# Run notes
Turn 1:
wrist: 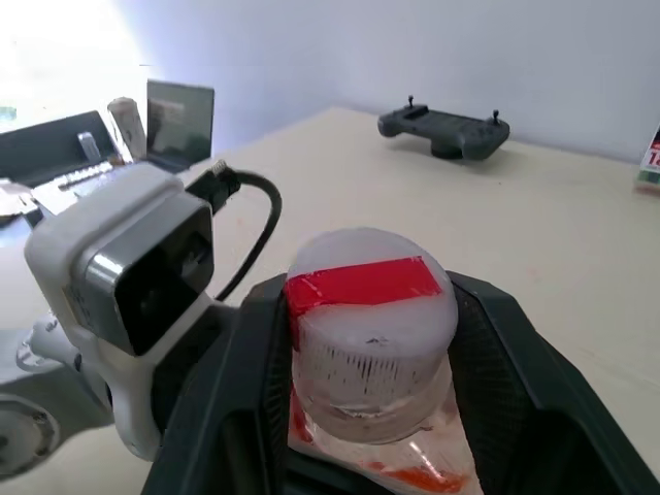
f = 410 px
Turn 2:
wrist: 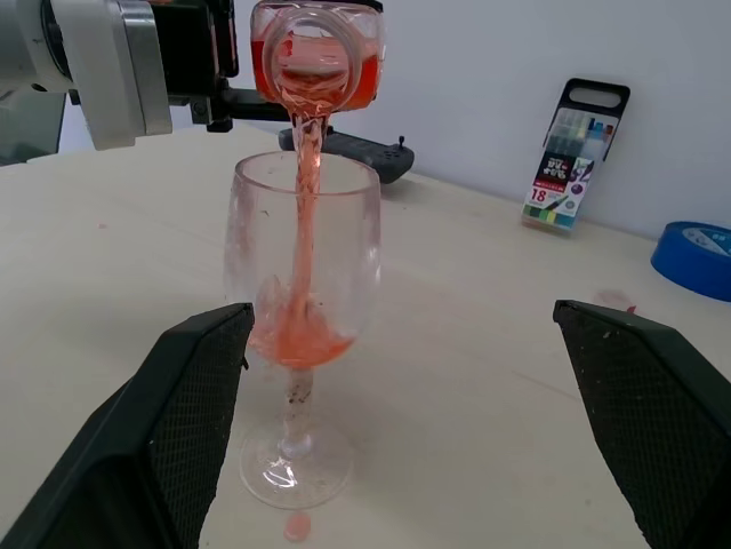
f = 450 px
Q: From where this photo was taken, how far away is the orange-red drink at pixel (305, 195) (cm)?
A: 17.6 cm
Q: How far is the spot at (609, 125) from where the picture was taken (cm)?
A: 57.3 cm
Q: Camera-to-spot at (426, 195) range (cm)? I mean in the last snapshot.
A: 67.0 cm
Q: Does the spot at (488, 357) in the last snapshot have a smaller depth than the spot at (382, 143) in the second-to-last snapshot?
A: yes
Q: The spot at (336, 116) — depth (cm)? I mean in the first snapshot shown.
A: 88.0 cm
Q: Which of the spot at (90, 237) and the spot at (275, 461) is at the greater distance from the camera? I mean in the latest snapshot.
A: the spot at (90, 237)
